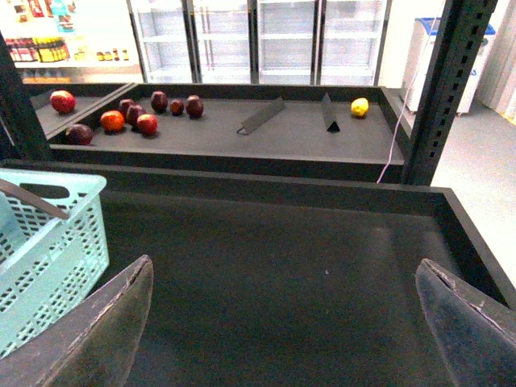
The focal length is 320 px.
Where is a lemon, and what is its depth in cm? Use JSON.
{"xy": [359, 106], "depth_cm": 133.4}
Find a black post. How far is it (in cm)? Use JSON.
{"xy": [447, 89], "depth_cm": 65.6}
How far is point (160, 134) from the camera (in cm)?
125.1
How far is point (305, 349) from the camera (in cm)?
50.6
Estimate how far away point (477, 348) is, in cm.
7.6
